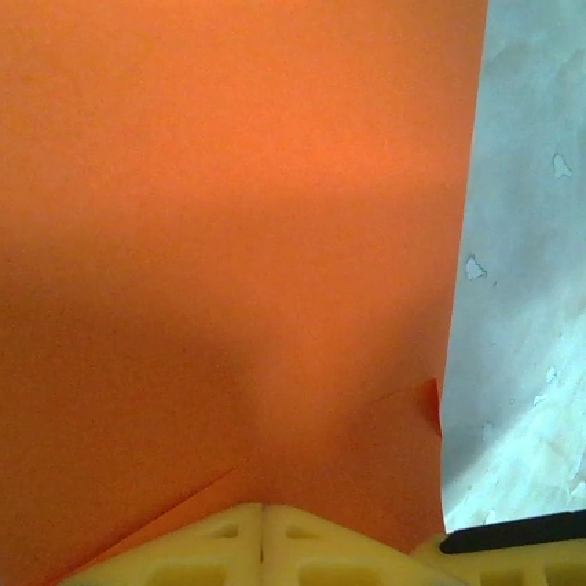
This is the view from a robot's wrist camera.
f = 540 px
After mirroring the image top-to-bottom, on which side of the gripper, left or right, would the white fleck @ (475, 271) sit?
=> right
Are both of these false from the camera's view: 'the white fleck is left of the gripper' and 'the gripper is right of the white fleck'?
=> yes
